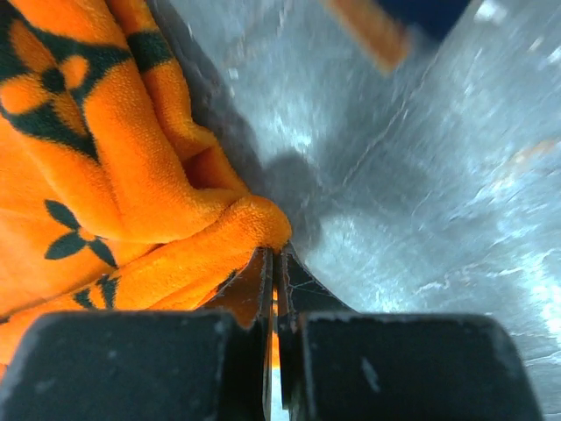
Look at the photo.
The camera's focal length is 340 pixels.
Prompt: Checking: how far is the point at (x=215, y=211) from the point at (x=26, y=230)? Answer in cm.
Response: The distance from the point at (x=215, y=211) to the point at (x=26, y=230) is 12.9 centimetres.

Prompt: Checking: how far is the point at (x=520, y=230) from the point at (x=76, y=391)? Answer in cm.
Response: The distance from the point at (x=520, y=230) to the point at (x=76, y=391) is 14.9 centimetres.

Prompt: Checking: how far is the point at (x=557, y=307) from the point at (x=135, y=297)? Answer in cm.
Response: The distance from the point at (x=557, y=307) to the point at (x=135, y=297) is 18.6 centimetres.

